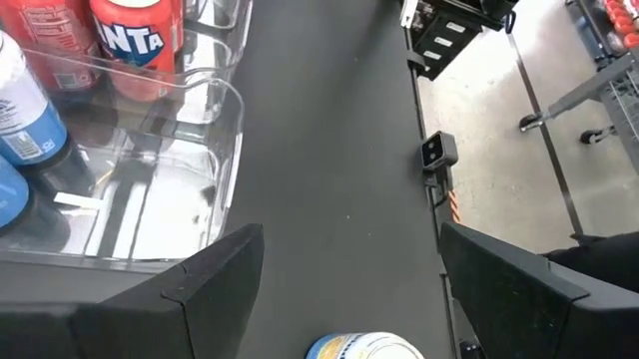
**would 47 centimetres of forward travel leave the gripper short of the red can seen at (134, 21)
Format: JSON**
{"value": false}

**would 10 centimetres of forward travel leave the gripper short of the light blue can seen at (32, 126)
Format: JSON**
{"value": true}

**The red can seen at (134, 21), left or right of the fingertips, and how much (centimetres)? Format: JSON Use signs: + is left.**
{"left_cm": 17.6}

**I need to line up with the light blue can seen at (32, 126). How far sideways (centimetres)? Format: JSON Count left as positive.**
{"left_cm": 25.1}

